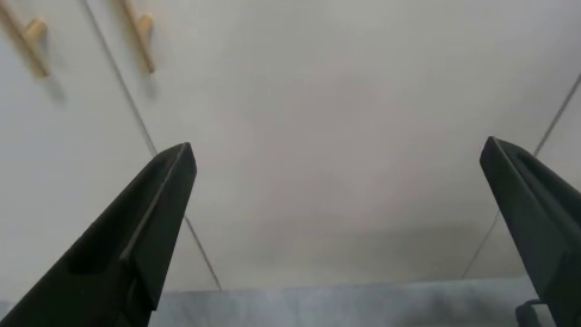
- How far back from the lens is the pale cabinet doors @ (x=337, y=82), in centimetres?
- 32.6 centimetres.
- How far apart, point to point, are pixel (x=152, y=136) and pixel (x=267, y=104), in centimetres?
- 12.0 centimetres.
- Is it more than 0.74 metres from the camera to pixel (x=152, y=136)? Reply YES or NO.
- NO.
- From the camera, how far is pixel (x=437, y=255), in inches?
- 22.3 inches.
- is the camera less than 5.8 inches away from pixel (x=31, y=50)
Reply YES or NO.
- NO.
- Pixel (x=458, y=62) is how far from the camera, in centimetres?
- 31.0 centimetres.
